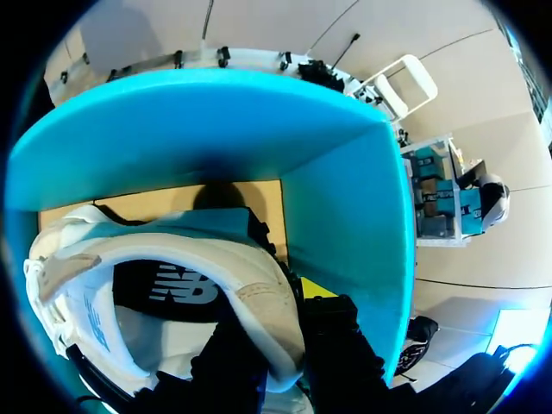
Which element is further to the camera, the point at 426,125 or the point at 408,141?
the point at 408,141

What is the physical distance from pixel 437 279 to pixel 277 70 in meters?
2.324

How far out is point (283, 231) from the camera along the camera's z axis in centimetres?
19.1

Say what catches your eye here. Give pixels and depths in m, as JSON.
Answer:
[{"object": "shoe", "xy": [172, 258], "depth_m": 0.064}]

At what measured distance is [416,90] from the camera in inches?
43.99

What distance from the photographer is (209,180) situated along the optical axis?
0.489ft

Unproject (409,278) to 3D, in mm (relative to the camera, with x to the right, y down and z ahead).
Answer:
(61, 33, 72)

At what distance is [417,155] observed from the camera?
112.9 centimetres

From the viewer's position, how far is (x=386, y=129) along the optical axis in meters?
0.072

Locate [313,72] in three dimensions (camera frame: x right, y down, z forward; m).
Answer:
(0.200, -1.103, 1.121)

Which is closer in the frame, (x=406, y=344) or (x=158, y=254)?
(x=158, y=254)

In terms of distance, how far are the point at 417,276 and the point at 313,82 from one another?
2062 mm

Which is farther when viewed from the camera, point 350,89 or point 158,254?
point 350,89

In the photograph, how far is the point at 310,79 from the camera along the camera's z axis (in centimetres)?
115.0

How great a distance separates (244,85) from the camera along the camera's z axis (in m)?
0.045

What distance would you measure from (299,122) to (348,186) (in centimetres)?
5.0

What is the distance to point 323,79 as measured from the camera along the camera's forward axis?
113.9cm

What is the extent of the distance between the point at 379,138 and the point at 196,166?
0.112 m
